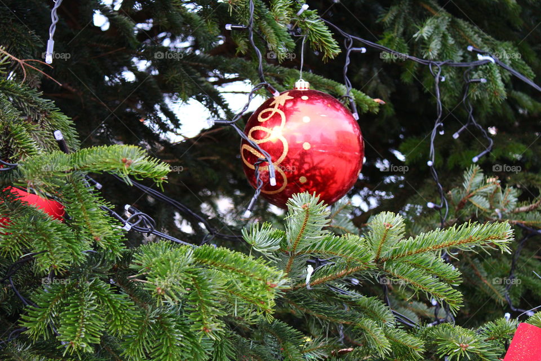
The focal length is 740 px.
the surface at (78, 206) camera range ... 26 inches
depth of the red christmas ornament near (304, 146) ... 35 inches
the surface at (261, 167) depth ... 36 inches
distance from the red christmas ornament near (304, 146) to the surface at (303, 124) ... 1 inch
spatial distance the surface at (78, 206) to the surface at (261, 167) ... 12 inches
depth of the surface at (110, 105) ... 50 inches
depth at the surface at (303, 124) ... 35 inches
